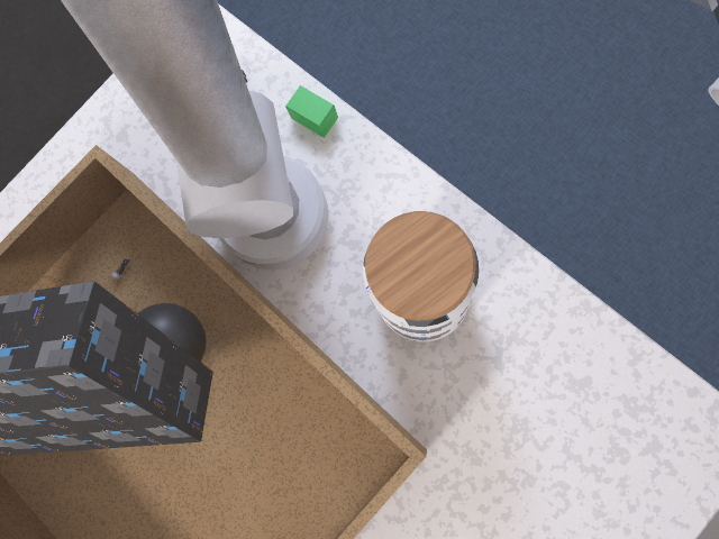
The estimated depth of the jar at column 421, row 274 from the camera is 453 mm.
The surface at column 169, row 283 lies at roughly 627 mm from the camera.
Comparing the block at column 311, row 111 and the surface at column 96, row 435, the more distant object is the block at column 311, row 111.
